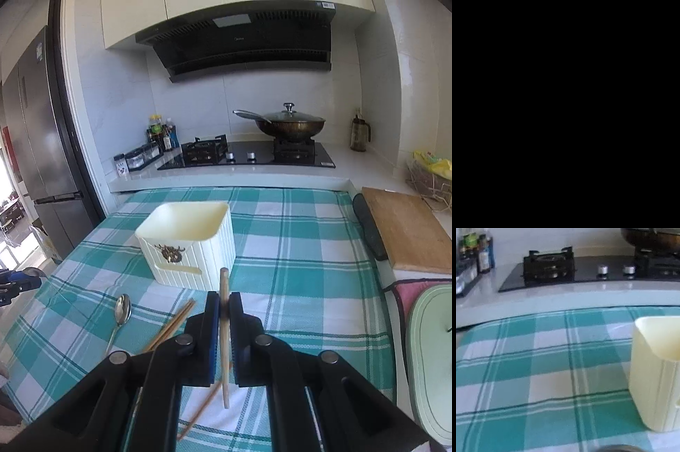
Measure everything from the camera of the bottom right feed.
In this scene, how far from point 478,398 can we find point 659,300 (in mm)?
542

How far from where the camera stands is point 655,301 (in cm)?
71.7

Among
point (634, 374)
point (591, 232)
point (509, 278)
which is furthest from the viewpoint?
point (591, 232)

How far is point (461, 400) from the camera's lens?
1.466 feet

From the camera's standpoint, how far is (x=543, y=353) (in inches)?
21.73

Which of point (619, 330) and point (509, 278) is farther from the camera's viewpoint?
point (509, 278)

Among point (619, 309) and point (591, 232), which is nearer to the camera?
point (619, 309)

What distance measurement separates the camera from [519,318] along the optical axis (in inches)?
27.79

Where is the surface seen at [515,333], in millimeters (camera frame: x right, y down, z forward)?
(-133, -21, 646)

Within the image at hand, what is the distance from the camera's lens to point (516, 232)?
3.729 feet

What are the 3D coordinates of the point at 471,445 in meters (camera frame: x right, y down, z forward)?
(-0.153, 0.142, 0.348)

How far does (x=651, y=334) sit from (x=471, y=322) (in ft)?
1.722

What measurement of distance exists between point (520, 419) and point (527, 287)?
491 mm

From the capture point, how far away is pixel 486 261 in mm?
1074

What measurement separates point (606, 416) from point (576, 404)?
54 mm

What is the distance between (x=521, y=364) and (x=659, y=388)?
304 millimetres

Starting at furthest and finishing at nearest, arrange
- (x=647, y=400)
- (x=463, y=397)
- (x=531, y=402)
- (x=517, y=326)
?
(x=517, y=326)
(x=463, y=397)
(x=531, y=402)
(x=647, y=400)

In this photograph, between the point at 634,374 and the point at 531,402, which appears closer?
the point at 634,374

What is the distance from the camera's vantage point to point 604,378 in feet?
1.486

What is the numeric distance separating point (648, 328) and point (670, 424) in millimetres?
148

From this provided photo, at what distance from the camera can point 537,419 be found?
0.381 meters

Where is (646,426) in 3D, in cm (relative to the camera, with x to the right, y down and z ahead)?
(11.1, 12.3, 34.3)

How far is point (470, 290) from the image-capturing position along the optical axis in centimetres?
86.6
